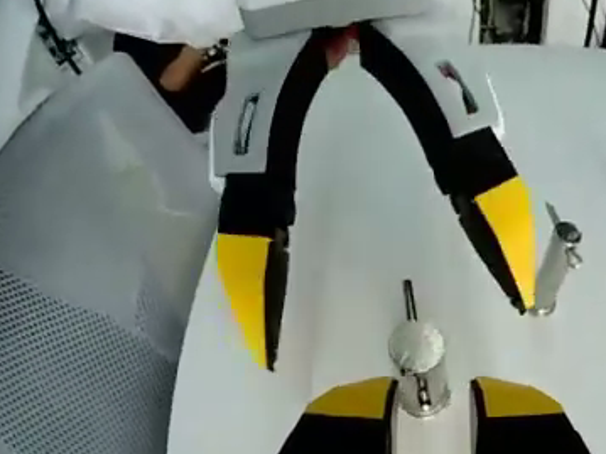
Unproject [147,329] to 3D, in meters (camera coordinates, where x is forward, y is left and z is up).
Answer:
(0.250, 0.125, -0.076)

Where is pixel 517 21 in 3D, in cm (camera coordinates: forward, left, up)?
(197.4, -146.5, 156.8)

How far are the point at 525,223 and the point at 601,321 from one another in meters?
0.106

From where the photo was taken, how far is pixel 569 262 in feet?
0.394

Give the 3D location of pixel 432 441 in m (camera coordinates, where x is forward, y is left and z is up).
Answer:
(0.138, -0.053, -0.102)

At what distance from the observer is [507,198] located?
0.108m

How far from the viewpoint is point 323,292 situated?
0.218 metres

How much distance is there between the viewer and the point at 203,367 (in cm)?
20.7

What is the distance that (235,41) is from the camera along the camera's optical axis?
0.444ft

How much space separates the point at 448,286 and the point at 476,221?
0.092 m

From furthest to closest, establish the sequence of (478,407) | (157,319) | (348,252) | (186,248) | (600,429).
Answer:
(186,248)
(157,319)
(348,252)
(600,429)
(478,407)

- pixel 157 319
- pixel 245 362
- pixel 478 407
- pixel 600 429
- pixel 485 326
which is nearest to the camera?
pixel 478 407

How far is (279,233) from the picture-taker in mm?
124

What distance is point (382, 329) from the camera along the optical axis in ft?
0.619

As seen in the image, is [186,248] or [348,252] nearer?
[348,252]

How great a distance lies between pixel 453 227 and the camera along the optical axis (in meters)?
0.222

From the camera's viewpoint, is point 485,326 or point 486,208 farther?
point 485,326

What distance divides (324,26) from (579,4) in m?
2.131

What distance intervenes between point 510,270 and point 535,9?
0.842m

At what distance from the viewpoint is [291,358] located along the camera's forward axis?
0.636 feet

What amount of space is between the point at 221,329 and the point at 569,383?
204 mm

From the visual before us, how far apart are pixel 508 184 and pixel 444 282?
0.100 metres
